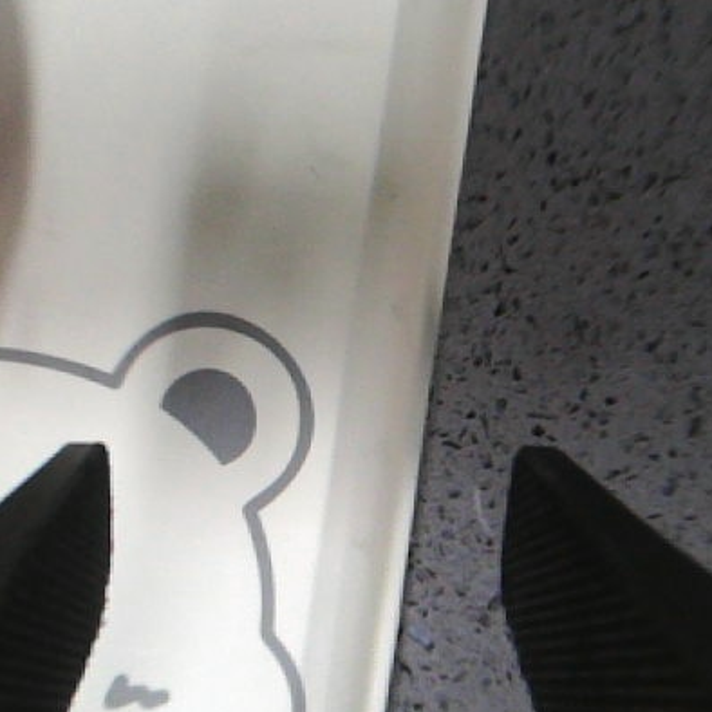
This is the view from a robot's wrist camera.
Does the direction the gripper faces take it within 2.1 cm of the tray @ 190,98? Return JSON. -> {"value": false}
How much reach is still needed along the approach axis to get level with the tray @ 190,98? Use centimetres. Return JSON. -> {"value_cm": 5.6}
